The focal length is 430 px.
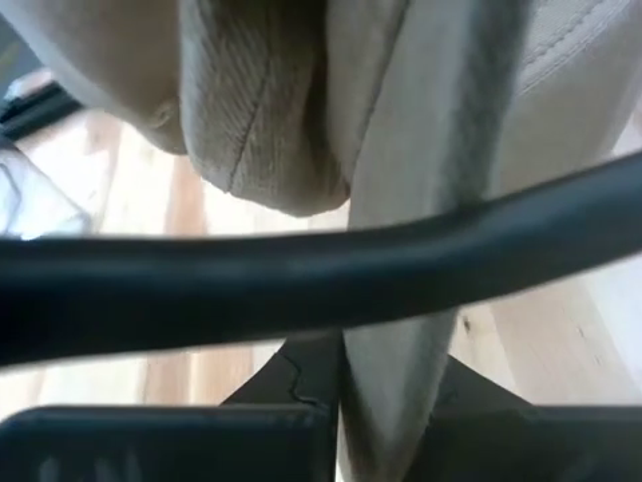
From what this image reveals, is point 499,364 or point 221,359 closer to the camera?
point 499,364

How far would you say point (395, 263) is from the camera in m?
0.05

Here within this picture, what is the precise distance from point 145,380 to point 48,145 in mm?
399

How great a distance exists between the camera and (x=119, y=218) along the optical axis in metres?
0.39

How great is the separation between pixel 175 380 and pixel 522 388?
197 mm

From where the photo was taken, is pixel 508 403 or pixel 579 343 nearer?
pixel 508 403

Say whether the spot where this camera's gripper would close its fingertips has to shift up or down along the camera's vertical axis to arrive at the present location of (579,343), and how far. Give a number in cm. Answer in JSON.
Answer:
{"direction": "down", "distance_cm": 2.6}

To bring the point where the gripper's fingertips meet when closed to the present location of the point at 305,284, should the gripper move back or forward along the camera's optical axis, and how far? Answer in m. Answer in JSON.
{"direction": "back", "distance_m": 0.061}

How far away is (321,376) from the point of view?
2.59 inches

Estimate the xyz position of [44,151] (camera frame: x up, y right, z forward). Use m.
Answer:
(0.110, -0.343, 0.527)

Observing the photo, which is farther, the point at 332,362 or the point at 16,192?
the point at 16,192

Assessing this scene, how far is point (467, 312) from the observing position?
0.22 metres

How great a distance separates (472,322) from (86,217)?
14.25 inches

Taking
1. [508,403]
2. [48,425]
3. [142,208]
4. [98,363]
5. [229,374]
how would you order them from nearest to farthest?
[48,425] → [508,403] → [229,374] → [98,363] → [142,208]

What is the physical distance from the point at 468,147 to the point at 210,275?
0.106ft

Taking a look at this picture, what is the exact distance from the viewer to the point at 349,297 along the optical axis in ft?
0.17

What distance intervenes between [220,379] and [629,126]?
27.5 cm

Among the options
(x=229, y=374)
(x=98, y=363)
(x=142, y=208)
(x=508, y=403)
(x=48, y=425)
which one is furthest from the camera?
(x=142, y=208)

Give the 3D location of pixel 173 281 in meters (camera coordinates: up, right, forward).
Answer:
(-0.004, -0.016, 0.046)

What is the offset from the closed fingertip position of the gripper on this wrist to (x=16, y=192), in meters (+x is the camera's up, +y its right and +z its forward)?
(0.058, -0.243, 0.218)

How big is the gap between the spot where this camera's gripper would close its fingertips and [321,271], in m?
0.06

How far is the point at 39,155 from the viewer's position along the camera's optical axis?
0.53 meters

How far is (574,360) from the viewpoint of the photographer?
0.19 m

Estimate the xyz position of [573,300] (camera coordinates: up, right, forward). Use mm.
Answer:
(-28, 119, 207)

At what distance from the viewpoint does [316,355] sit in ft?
0.24

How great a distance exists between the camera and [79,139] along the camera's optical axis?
0.51 m

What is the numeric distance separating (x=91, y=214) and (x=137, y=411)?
429mm
